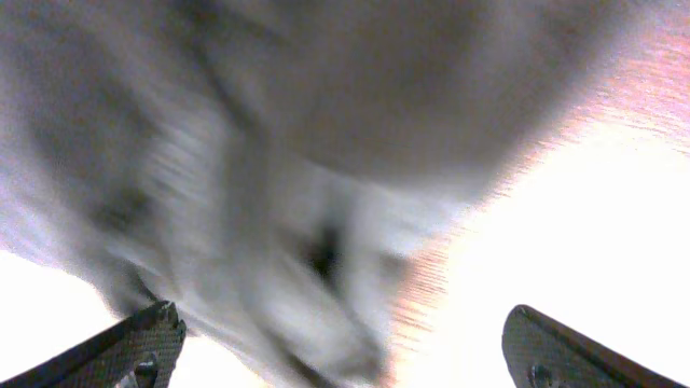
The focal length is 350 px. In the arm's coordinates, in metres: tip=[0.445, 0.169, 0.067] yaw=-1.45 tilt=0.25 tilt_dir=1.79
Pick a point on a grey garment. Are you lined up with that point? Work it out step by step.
Grey garment: pixel (250, 141)
Spot straight below the gripper: (382, 202)
Error right in the image ≈ -0.064 m
Error up in the image ≈ 0.023 m
Image right, in the arm's axes = (cos(yaw), sin(yaw)) = (cos(-1.45), sin(-1.45)) = (0.121, -0.993)
Image up, in the arm's axes = (-sin(yaw), cos(yaw)) = (0.993, 0.121)
Move = error right × image right + error up × image up = -0.064 × (0.121, -0.993) + 0.023 × (0.993, 0.121) = (0.015, 0.066) m
Target = tip + move = (0.445, 0.169) + (0.015, 0.066) = (0.460, 0.235) m
Distance to move = √(0.015² + 0.066²) = 0.068 m
Lined up (within 0.02 m)? 0.068 ≥ 0.02, so no
